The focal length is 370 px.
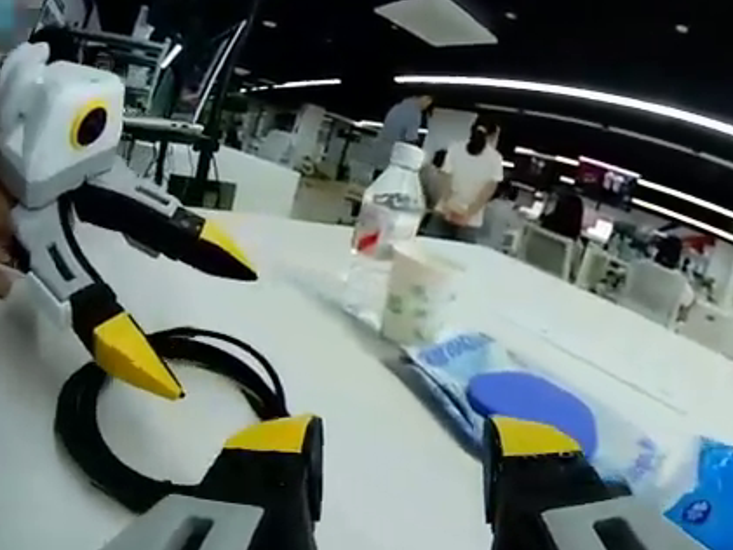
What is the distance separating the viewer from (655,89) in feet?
9.239

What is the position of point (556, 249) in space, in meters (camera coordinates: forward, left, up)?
(2.294, -1.296, 0.164)

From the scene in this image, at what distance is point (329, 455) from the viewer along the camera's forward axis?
184mm

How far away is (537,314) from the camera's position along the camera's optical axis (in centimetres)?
56.5

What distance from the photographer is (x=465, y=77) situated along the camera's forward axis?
436.1 cm

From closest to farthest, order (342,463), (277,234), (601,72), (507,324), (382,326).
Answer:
(342,463) → (382,326) → (507,324) → (277,234) → (601,72)

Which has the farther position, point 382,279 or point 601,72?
point 601,72

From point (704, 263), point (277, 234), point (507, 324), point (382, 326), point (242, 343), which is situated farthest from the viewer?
point (704, 263)

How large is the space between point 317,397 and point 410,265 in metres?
0.140

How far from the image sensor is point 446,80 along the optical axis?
4.562 meters

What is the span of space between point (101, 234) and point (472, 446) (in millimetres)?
453

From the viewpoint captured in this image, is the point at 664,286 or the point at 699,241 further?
the point at 699,241

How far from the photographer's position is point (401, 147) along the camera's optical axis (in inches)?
13.75

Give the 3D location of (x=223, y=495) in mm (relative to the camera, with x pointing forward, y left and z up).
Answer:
(63, 31, -46)

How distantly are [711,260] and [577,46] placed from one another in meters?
3.437

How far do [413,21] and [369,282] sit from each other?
420.3cm

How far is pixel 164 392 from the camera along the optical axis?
0.147 meters

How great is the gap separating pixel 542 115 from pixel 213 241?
5.518m

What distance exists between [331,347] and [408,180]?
0.174 m

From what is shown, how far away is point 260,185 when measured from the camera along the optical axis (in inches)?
84.39

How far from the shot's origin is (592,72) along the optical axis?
3189 millimetres

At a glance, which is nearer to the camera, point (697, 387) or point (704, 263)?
point (697, 387)

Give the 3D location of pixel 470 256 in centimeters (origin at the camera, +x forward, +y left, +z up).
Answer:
(91.7, -26.6, 4.6)
